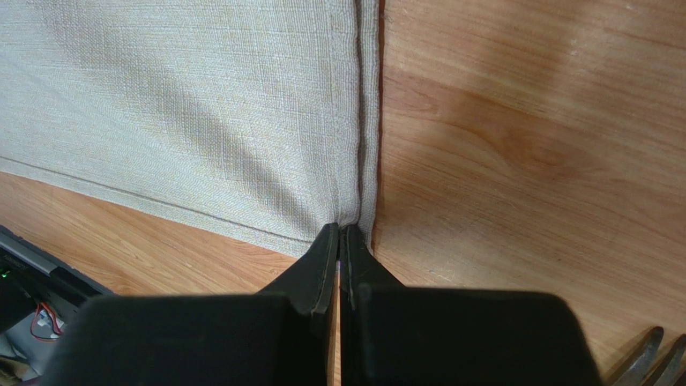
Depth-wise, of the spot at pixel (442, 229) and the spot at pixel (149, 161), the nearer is the spot at pixel (442, 229).
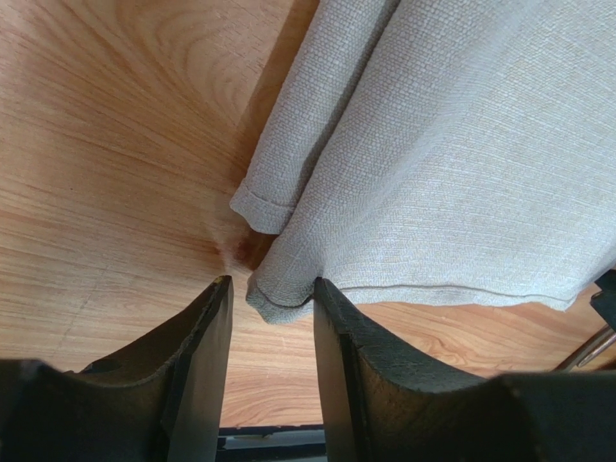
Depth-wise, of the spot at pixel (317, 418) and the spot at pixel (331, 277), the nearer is the spot at pixel (331, 277).
